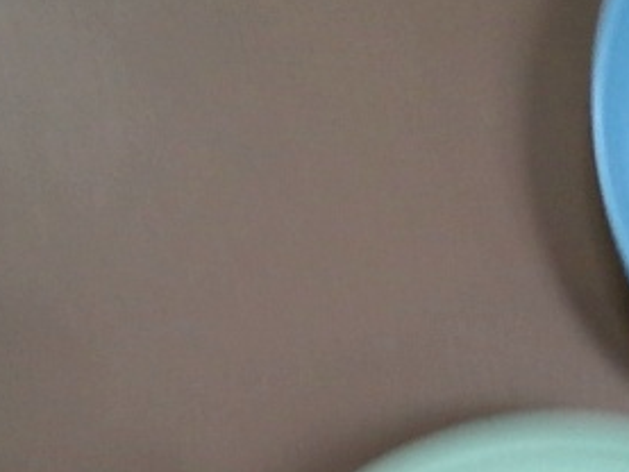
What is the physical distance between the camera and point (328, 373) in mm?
238

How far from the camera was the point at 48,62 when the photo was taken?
0.817 feet

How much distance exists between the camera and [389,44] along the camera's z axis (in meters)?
0.26

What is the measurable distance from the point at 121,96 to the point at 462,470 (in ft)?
0.44

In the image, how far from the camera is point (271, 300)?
0.24 m

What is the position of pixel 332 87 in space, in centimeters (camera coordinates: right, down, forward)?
(0.6, -4.0, 25.2)

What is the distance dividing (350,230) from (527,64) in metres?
0.07

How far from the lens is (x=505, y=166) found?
250 mm

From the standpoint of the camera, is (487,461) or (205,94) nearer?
(487,461)

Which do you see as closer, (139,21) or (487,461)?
(487,461)

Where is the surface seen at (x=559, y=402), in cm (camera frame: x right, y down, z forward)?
(6.9, 4.7, 23.9)

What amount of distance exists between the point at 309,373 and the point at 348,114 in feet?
0.24

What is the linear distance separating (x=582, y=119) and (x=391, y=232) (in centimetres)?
6.6

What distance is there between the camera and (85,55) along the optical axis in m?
0.25

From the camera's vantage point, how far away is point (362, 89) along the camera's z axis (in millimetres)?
252

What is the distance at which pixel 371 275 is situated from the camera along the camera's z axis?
0.24 m

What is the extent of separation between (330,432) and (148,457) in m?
0.05

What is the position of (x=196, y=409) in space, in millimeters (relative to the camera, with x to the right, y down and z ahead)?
(-31, 46, 234)

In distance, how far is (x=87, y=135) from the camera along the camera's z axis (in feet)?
0.81

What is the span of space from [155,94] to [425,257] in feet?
0.28
